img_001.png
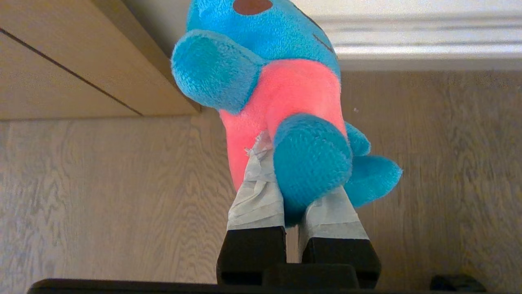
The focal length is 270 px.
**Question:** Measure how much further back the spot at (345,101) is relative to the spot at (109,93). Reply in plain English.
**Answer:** Relative to the spot at (109,93), the spot at (345,101) is further back by 12.6 cm.

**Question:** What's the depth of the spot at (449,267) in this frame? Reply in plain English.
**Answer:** From the lens, the spot at (449,267) is about 58.2 cm away.

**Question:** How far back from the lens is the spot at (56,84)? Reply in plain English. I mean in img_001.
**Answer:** Relative to the camera, the spot at (56,84) sits at a depth of 49.3 cm.

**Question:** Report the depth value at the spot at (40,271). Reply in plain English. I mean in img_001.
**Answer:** The distance from the camera to the spot at (40,271) is 65.2 cm.

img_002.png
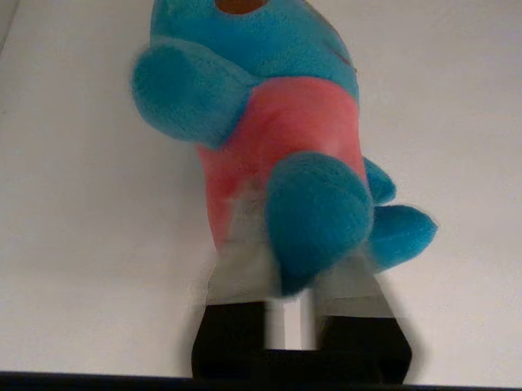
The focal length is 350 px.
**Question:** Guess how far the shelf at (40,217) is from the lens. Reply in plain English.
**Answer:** The z-distance from the camera to the shelf at (40,217) is 20.7 cm.

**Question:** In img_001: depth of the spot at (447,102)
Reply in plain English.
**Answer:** The distance between the lens and the spot at (447,102) is 65.0 cm.

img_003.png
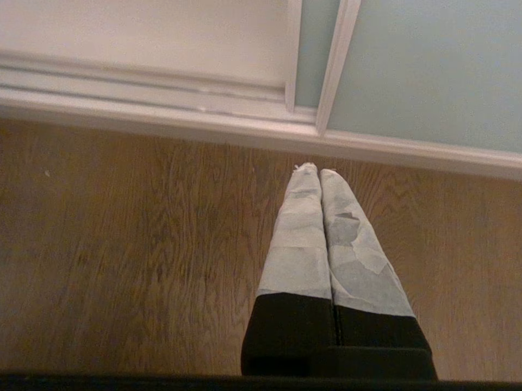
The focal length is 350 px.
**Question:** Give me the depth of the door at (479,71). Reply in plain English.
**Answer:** The estimated depth of the door at (479,71) from the camera is 42.1 cm.

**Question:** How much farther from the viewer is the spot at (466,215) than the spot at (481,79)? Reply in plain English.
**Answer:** How much farther the spot at (466,215) is than the spot at (481,79) from the camera: 22.0 cm.

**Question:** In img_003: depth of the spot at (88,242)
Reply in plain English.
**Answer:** The spot at (88,242) appears at a camera distance of 66.1 cm.

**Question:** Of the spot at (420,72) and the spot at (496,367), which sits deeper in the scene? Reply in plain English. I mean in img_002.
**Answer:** Given the spot at (420,72) and the spot at (496,367), the farther one from the lens is the spot at (420,72).

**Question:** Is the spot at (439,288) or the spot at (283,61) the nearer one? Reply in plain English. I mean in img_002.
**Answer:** Checking the spot at (439,288) against the spot at (283,61), the one with less depth is the spot at (283,61).

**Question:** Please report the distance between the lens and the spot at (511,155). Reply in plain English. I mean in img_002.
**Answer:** The camera depth at the spot at (511,155) is 28.5 cm.

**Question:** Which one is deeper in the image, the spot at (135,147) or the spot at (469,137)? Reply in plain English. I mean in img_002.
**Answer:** Between the spot at (469,137) and the spot at (135,147), the object deeper in the scene is the spot at (469,137).

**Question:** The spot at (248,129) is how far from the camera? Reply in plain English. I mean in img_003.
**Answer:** The distance between the lens and the spot at (248,129) is 64.9 cm.

